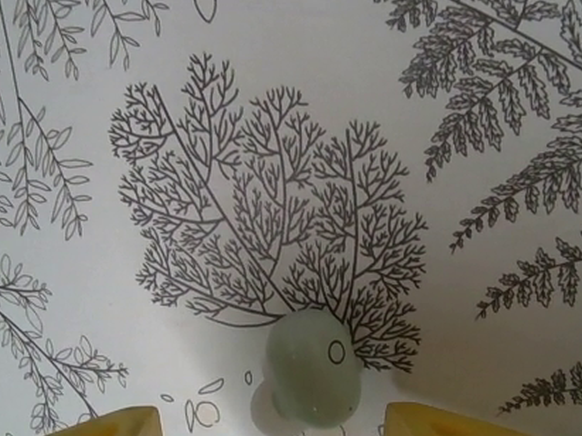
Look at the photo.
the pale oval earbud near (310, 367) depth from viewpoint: 10 cm
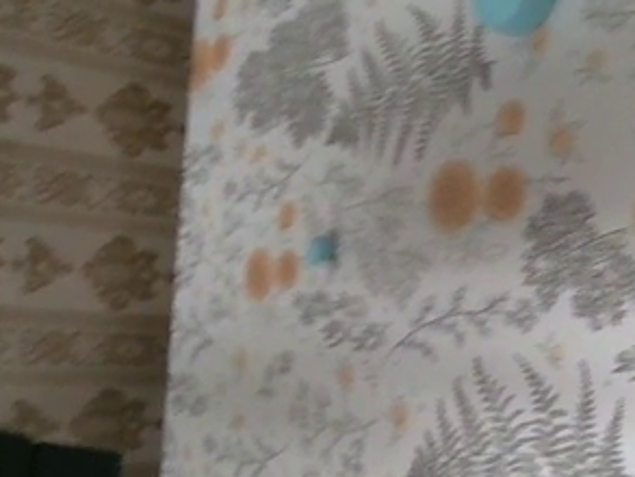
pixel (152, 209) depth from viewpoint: 84 cm
